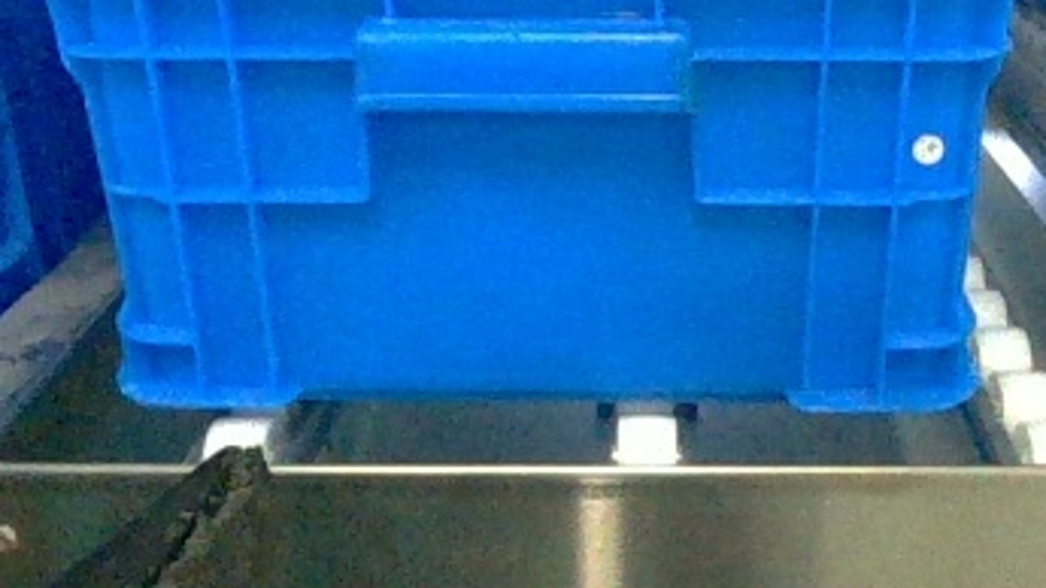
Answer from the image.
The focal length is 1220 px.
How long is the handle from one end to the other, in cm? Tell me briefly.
Somewhere around 10.1 centimeters.
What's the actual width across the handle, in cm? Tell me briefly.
Best guess: 2.7 centimeters.
